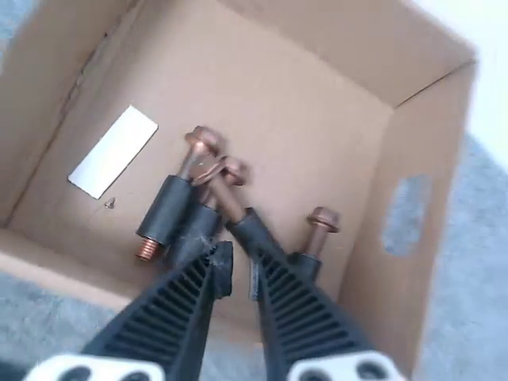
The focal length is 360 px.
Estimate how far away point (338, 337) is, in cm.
8.7
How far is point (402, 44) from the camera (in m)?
0.212
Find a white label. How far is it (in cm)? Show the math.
Position in the image: (113, 152)
Edges: (81, 190), (145, 115)
Apparent size = √((145 - 81)² + (190 - 115)²) = 99 px
Actual size ≈ 5.1 cm
Depth = focal length · actual size / apparent size = 360 · 5.1 / 99 = 18.5 cm
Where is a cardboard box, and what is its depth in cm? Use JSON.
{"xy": [413, 111], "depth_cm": 24.0}
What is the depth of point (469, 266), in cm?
26.5
